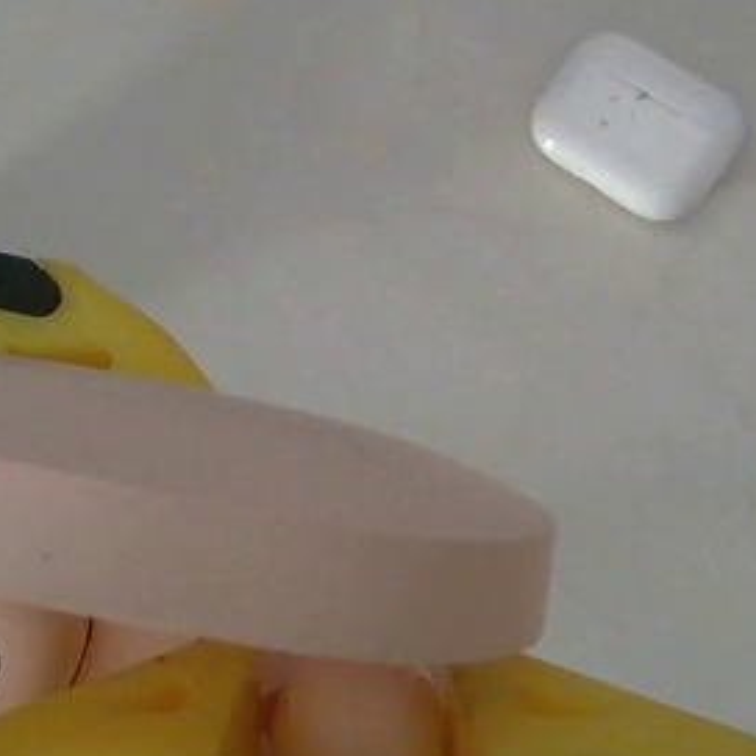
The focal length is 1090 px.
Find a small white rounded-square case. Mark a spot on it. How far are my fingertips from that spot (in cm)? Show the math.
Where the fingertips would meet: at (352, 694), depth ~ 9.4 cm
Small white rounded-square case: at (635, 123), depth ~ 32.3 cm
Forward = object depth - fingertip depth = 32.3 - 9.4 = 22.9 cm
Right of the fingertips ~ 8.8 cm
Down from the fingertips ~ -8.6 cm
Total distance = sqrt(forward**2 + right**2 + down**2) = sqrt(22.9**2 + 8.8**2 + (-8.6)**2) = 26.0 cm
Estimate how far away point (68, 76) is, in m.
0.414
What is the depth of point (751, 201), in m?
0.329
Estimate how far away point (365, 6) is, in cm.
38.0
